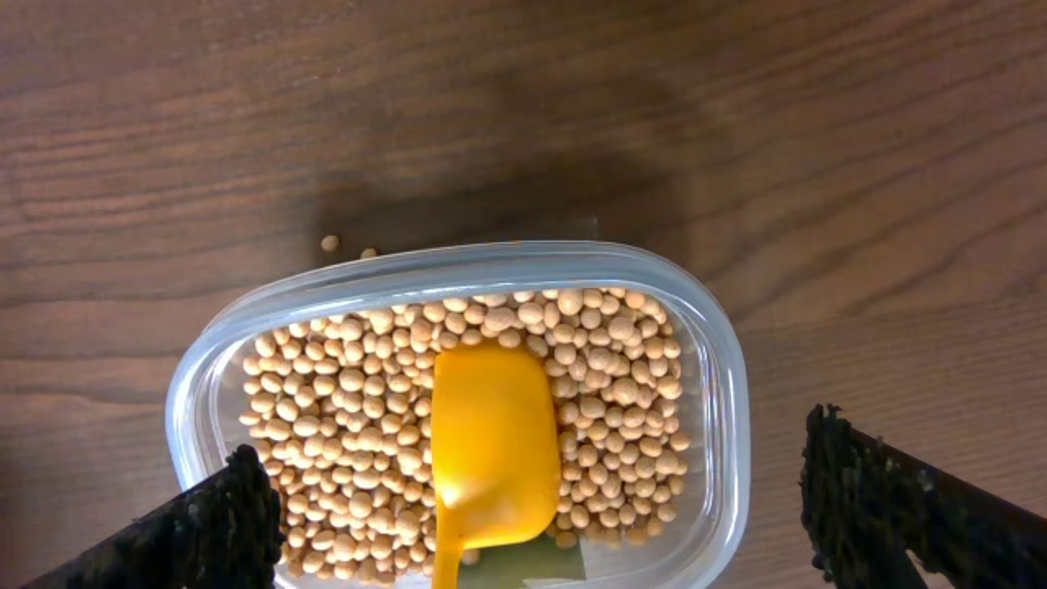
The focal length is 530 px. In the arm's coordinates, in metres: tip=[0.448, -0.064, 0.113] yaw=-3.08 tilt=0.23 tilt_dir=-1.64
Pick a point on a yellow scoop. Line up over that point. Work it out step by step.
Yellow scoop: at (496, 457)
Spot straight below the gripper: (513, 365)
Offset right in the image ~ -0.005 m
Offset up in the image ~ -0.026 m
Image right, in the arm's axes = (cos(yaw), sin(yaw)) = (cos(-3.08), sin(-3.08)) = (-0.998, -0.062)
Image up, in the arm's axes = (-sin(yaw), cos(yaw)) = (0.062, -0.998)
Move = offset right * image right + offset up * image up = -0.005 * (-0.998, -0.062) + (-0.026) * (0.062, -0.998) = (0.003, 0.026) m
Goal = tip + move = (0.448, -0.064) + (0.003, 0.026) = (0.451, -0.038) m
Length of the move = sqrt(0.003**2 + 0.026**2) = 0.026 m
Already lined up (within 0.02 m)? 0.026 >= 0.02, so no
